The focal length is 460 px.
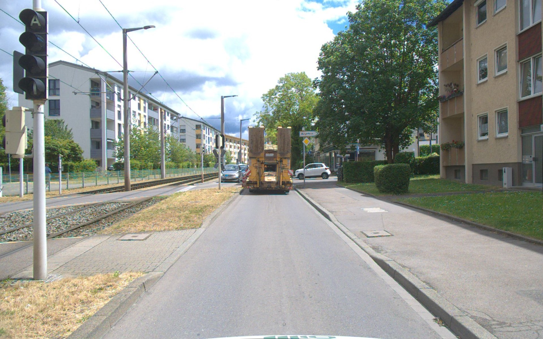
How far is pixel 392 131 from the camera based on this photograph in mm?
32926

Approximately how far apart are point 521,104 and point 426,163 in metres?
18.8

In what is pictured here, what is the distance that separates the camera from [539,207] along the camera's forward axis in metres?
11.4

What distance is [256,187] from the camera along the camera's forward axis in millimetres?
24462

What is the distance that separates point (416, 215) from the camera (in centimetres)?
1240

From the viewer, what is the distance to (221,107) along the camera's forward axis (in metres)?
56.7

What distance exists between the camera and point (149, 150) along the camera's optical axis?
5982 centimetres

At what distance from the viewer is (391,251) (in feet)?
26.3

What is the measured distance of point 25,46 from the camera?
5665 millimetres

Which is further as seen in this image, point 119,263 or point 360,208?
point 360,208

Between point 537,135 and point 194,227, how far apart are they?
15.0 m

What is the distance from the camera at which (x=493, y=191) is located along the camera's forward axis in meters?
16.8

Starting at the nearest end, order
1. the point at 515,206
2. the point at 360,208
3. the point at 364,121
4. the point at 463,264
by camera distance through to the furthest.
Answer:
the point at 463,264 < the point at 515,206 < the point at 360,208 < the point at 364,121

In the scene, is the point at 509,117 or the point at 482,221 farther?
the point at 509,117

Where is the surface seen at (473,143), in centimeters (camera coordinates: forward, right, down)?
(2416, 1045, -119)

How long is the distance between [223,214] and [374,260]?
7515 mm

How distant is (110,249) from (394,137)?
2844cm

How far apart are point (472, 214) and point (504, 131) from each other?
11.9 metres

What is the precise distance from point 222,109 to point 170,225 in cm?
4649

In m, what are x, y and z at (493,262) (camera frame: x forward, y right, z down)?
(6.45, 3.07, 1.29)

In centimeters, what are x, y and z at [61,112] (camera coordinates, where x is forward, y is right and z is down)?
(6438, -3025, -735)

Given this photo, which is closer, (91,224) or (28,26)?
(28,26)

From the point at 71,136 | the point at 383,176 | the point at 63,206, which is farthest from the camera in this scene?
the point at 71,136
